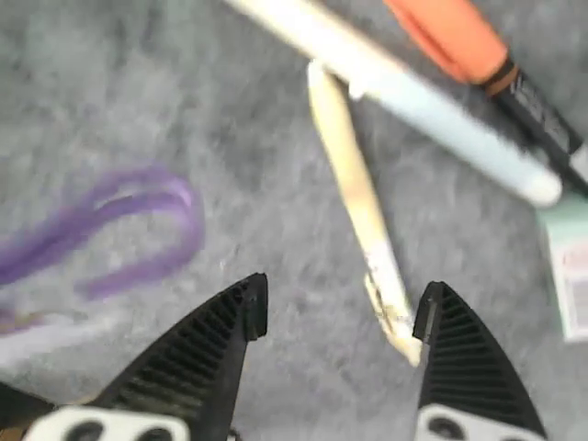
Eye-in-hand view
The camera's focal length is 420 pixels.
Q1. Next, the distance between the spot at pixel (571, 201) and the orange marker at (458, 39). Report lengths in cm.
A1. Somewhere around 8.0 centimetres.

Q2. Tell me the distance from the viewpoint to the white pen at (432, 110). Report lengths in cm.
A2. The white pen at (432, 110) sits about 13.6 centimetres away.

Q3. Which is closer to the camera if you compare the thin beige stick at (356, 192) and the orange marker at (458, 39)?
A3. Should be the orange marker.

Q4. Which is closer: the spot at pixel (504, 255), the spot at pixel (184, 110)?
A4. The spot at pixel (184, 110).

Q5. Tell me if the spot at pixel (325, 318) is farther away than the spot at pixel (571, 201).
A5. yes

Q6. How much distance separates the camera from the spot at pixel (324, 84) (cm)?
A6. It's roughly 13.8 centimetres from the lens.

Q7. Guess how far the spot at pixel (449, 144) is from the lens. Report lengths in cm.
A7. The spot at pixel (449, 144) sits about 14.4 centimetres away.

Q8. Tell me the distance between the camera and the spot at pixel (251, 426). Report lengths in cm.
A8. Roughly 26.5 centimetres.

